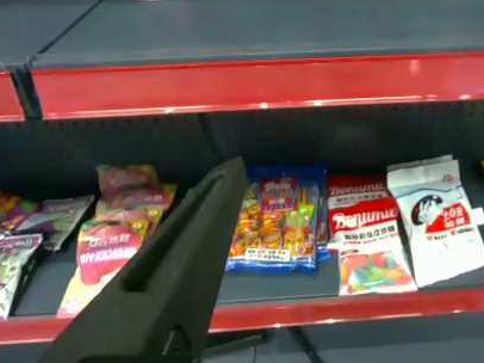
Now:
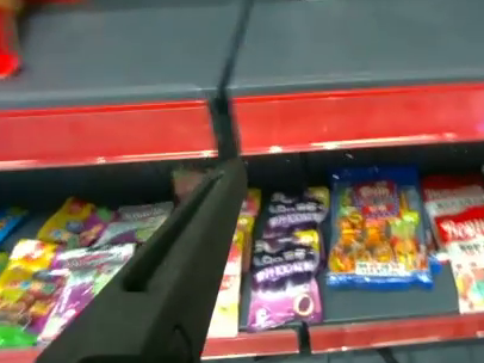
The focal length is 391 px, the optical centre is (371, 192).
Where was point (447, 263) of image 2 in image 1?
[335, 251]
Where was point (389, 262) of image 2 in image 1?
[277, 248]
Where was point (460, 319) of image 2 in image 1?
[338, 301]
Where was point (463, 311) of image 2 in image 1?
[341, 294]
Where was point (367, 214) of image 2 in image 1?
[266, 206]
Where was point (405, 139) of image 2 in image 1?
[182, 107]
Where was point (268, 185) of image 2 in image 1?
[185, 182]
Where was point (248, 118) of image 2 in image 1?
[47, 88]
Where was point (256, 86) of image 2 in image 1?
[53, 61]
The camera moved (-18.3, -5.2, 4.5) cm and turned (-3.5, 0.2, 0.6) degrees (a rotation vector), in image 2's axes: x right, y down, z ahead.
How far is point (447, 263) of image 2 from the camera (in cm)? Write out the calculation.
In image 1: (335, 251)
Lens distortion: small
Corrected for the turn = (335, 251) rotated by (3.5, -0.2, -0.6) degrees = (334, 227)
Disparity in x = 334 - 447 = -113 px
Pixels from centre = 334 - 371 = -37 px
Depth = (focal length × move right - pixels from centre × move ahead) / disparity = (391 × (-18.3) - (-37) × 4.5) / (-113) = (-7155.3 - (-166.5)) / (-113) = -6988.8 / (-113) = 61.8 cm
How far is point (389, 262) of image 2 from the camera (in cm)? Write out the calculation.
In image 1: (277, 248)
Lens distortion: small
Corrected for the turn = (277, 248) rotated by (3.5, -0.2, -0.6) degrees = (277, 225)
Disparity in x = 277 - 389 = -112 px
Pixels from centre = 277 - 371 = -94 px
Depth = (focal length × move right - pixels from centre × move ahead) / disparity = (391 × (-18.3) - (-94) × 4.5) / (-112) = (-7155.3 - (-423)) / (-112) = -6732.3 / (-112) = 60.1 cm
